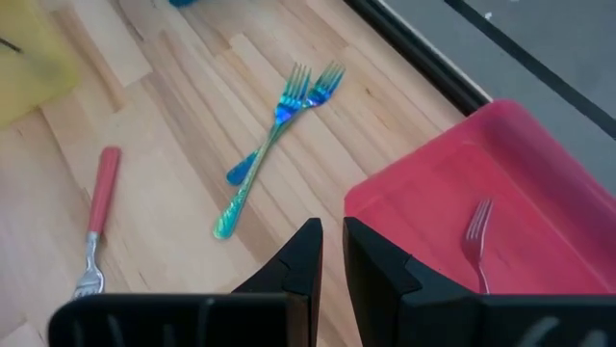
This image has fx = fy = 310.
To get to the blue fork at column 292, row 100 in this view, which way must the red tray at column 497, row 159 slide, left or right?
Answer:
left
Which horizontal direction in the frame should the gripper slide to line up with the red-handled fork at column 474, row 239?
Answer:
right
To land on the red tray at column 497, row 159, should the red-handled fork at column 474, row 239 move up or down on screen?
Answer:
up
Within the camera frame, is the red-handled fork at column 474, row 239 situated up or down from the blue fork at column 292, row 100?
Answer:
down
